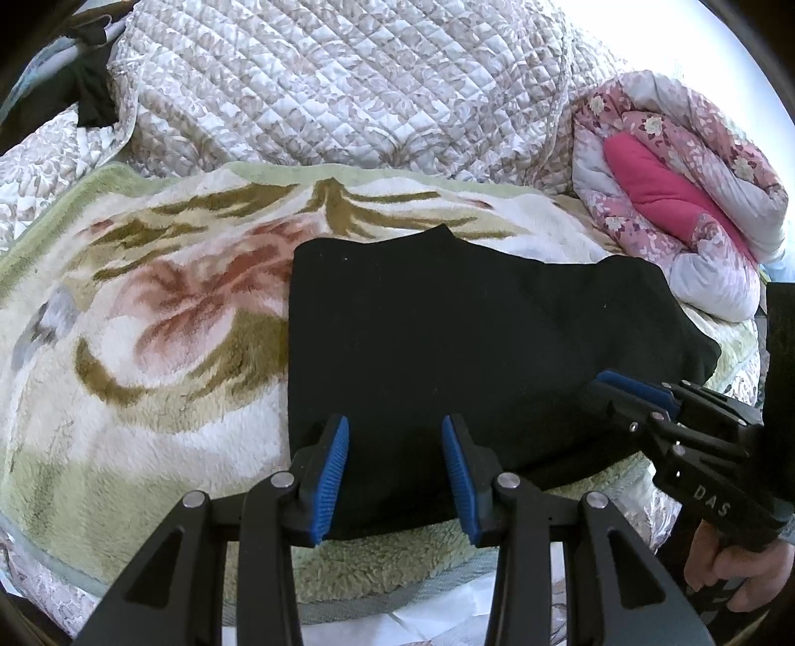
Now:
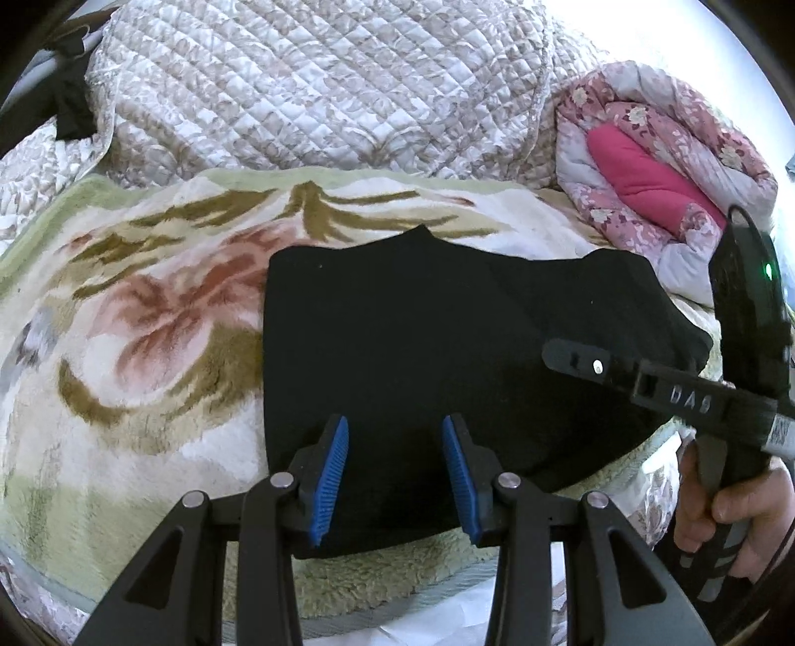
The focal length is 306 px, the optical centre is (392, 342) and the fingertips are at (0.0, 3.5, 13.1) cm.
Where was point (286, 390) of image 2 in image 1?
[308, 379]
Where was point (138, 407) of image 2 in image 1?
[158, 387]
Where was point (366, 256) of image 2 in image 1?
[389, 252]
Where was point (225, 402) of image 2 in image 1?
[248, 385]
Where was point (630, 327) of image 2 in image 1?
[642, 332]
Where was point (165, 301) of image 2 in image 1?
[187, 287]
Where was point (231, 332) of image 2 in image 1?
[255, 318]
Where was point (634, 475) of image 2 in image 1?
[642, 475]
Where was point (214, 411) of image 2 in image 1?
[237, 393]
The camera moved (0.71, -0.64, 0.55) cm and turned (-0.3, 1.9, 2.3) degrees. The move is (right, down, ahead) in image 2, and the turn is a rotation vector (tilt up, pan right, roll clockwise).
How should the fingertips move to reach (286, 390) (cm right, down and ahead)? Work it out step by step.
Same point in image 1: (308, 379)
Lens distortion: too large to triangulate
Depth ≈ 14.0 cm
Right of the camera ≈ -5.1 cm
Down from the camera ≈ 2.3 cm
Offset = (right, down, depth) − fingertips = (-5.1, 2.3, 14.0) − (0.0, 3.5, 13.1) = (-5.1, -1.2, 0.9) cm
Is that point where the fingertips would close? no
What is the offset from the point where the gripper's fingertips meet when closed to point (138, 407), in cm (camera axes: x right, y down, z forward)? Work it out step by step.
Same point in image 1: (158, 387)
Lens distortion: too large to triangulate
Depth ≈ 12.8 cm
Right of the camera ≈ -14.6 cm
Down from the camera ≈ 3.8 cm
Offset = (right, down, depth) − fingertips = (-14.6, 3.8, 12.8) − (0.0, 3.5, 13.1) = (-14.6, 0.3, -0.3) cm
Is that point where the fingertips would close? no
